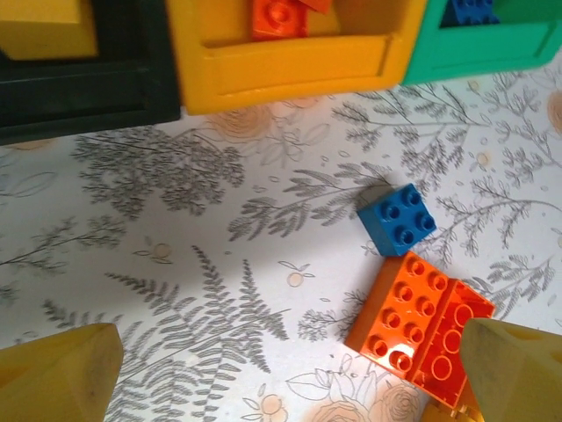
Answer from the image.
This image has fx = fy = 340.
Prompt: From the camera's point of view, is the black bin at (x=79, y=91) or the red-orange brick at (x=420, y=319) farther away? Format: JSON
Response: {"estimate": "red-orange brick"}

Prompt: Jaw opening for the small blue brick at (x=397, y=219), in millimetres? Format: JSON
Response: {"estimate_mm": 36}

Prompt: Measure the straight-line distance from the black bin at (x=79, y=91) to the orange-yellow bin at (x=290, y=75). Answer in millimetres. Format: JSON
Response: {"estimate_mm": 92}

